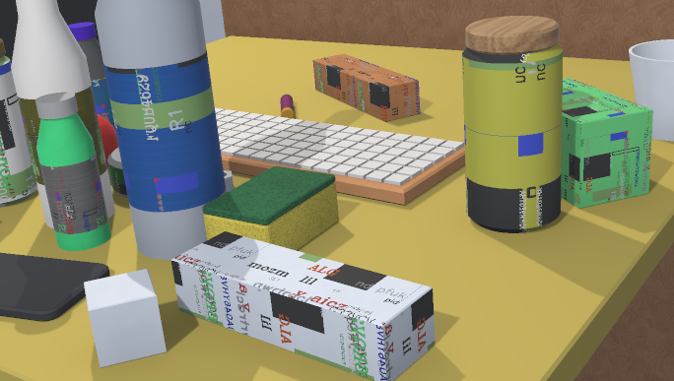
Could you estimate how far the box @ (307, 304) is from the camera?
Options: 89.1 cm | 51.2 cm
51.2 cm

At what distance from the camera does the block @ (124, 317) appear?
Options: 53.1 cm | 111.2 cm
53.1 cm

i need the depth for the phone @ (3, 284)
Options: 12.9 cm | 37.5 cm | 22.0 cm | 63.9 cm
63.9 cm

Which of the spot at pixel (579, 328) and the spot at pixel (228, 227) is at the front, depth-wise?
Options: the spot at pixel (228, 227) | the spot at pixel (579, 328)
the spot at pixel (579, 328)

